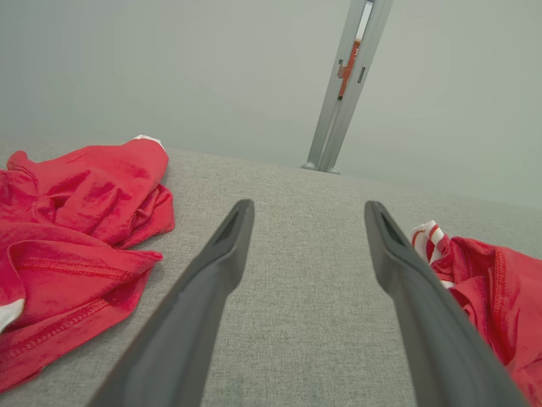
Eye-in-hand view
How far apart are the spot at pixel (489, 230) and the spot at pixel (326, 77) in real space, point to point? 45.9 cm.
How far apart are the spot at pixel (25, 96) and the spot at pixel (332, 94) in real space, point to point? 69.3 cm.
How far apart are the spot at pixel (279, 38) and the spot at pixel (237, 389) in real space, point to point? 61.6 cm.
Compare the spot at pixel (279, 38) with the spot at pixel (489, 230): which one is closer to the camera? The spot at pixel (489, 230).
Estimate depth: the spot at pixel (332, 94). 63.7 cm.
